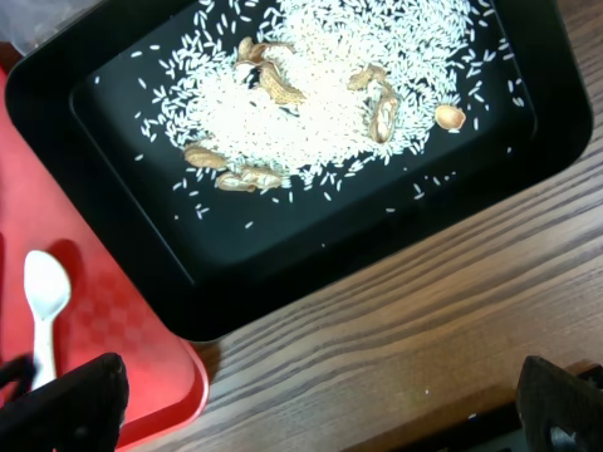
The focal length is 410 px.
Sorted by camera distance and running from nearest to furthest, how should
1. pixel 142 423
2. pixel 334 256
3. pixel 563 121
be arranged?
pixel 563 121 < pixel 334 256 < pixel 142 423

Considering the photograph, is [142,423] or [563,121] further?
[142,423]

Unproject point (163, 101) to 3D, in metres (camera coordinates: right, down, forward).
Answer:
(-0.083, -0.076, 0.251)

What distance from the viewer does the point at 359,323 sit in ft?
0.958

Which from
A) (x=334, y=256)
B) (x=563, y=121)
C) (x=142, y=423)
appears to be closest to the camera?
(x=563, y=121)

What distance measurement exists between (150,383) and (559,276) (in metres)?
0.311

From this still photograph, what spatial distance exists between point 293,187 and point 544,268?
0.583ft

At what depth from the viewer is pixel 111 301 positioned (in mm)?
301

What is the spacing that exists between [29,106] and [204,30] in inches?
4.11

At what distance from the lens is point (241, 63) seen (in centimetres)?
23.5

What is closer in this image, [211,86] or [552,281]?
[211,86]

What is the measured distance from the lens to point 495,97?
233 millimetres

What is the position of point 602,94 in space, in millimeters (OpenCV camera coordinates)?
(178, -78, 230)

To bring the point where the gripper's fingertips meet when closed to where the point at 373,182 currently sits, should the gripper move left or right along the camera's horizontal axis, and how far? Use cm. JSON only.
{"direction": "right", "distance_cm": 4.1}

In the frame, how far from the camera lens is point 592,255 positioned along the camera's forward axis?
0.261m

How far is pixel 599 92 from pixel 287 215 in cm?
20.2

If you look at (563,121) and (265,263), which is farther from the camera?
(265,263)

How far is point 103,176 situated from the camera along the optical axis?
0.261 meters

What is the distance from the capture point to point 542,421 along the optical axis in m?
0.082

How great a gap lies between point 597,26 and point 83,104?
0.305 m

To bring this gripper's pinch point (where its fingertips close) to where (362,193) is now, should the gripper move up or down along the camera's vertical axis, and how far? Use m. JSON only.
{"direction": "up", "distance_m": 0.055}

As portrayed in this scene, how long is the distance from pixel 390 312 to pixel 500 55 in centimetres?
17.7

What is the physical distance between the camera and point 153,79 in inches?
9.74

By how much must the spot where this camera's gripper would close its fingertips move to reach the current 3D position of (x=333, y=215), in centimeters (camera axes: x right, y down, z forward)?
(1.7, -4.2, 17.0)

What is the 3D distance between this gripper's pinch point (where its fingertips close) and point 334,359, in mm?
220

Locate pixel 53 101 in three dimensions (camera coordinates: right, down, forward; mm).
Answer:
(-145, -73, 245)

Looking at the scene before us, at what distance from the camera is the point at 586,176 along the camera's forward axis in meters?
0.245
